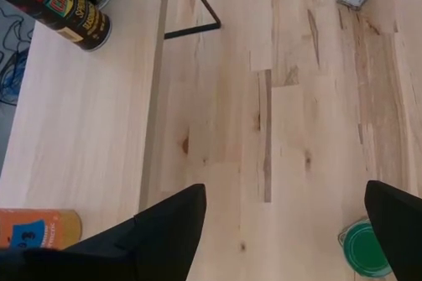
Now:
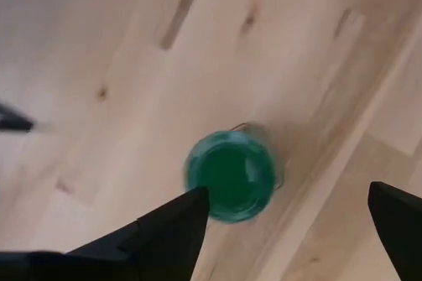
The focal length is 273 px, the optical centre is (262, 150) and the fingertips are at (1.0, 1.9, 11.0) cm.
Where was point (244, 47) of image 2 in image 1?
[313, 176]
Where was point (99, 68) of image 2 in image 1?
[234, 233]
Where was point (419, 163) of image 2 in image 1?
out of view
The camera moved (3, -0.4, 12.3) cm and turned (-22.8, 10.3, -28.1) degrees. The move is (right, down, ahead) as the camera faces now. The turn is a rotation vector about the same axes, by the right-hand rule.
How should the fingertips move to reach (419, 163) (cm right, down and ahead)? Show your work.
In image 1: out of view, so can't triangulate
Depth by eye ~ 22.7 cm
Right of the camera = (x - centre x) * depth / focal length = (419 - 262) * 22.7 / 273 = 13.1 cm
Down from the camera = (y - centre y) * depth / focal length = (163 - 150) * 22.7 / 273 = 1.1 cm
From the fingertips = (right, down, depth) - fingertips = (13.1, 1.1, 22.7) - (1.0, 1.9, 11.0) = (12.1, -0.8, 11.7) cm
Between the fingers? no
